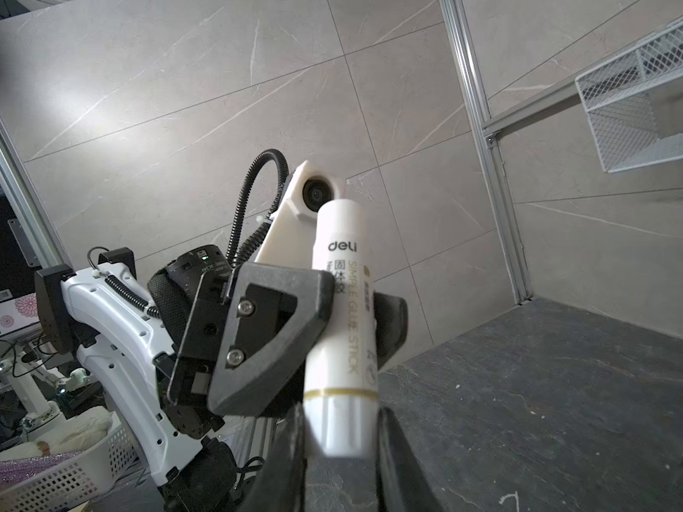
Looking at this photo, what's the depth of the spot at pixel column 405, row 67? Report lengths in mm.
719
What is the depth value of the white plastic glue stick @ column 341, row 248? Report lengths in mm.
113
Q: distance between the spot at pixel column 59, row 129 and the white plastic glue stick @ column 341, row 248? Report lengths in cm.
83.1
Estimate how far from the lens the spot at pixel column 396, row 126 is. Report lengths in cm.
72.6
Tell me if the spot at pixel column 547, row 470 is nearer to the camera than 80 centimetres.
Yep.
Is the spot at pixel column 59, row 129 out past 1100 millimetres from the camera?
Nope.
